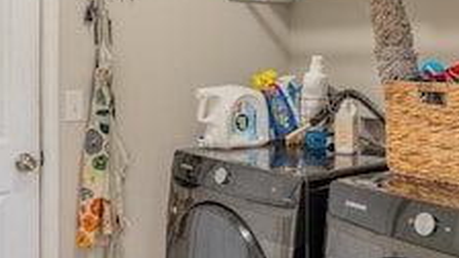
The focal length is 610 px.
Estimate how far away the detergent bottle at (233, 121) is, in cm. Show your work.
Edges: (195, 117), (269, 118)
Actual size: about 27.4 cm
Apparent size = sqrt((269 - 195)^2 + (118 - 117)^2) = 74 px
Depth = focal length * actual size / apparent size = 610 * 27.4 / 74 = 225.9 cm
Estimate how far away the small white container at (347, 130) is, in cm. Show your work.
Edges: (347, 98), (347, 155)
Actual size: about 19.9 cm
Apparent size = 155 - 98 = 57 px
Depth = focal length * actual size / apparent size = 610 * 19.9 / 57 = 213.0 cm
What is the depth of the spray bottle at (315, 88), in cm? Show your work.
Edges: (316, 54), (308, 121)
Actual size: about 25.7 cm
Apparent size = sqrt((316 - 308)^2 + (121 - 54)^2) = 67 px
Depth = focal length * actual size / apparent size = 610 * 25.7 / 67 = 234.0 cm
